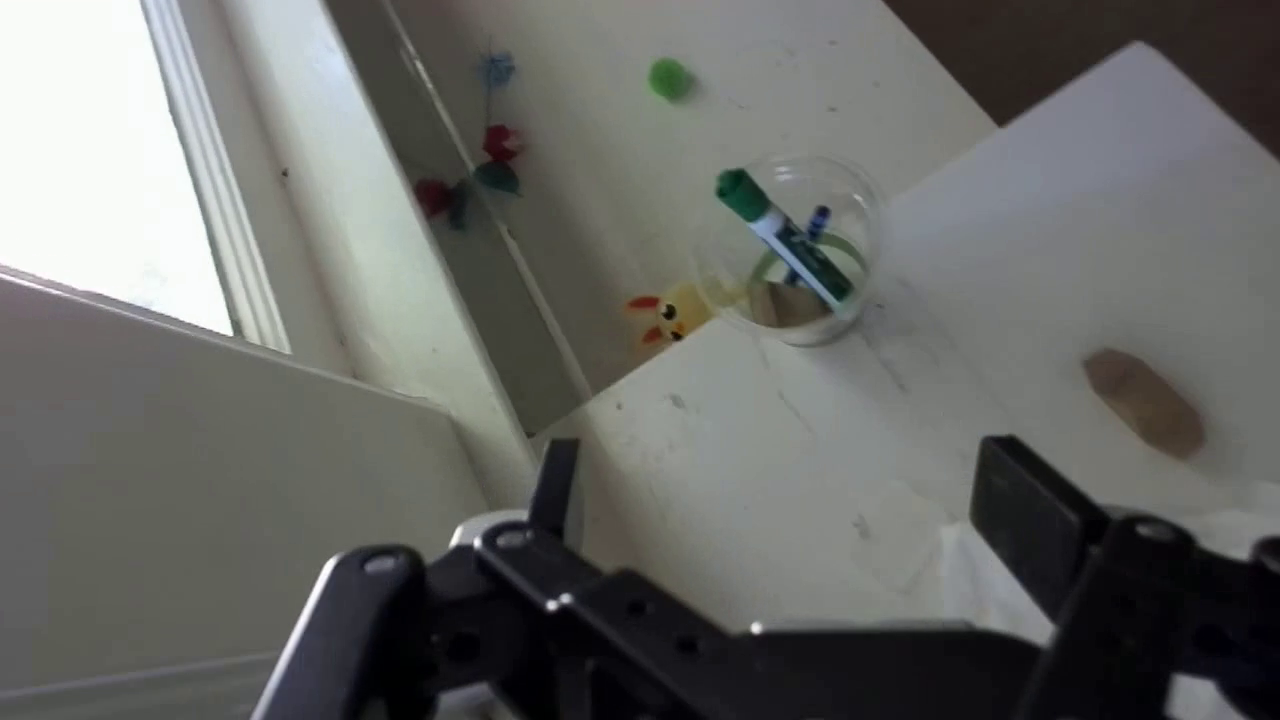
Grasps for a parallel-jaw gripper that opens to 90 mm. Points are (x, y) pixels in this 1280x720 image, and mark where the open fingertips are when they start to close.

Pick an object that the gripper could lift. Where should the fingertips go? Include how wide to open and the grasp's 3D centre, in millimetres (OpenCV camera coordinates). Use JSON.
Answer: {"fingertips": [[1098, 428], [1180, 377]], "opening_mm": 45, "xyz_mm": [247, 20, 368]}

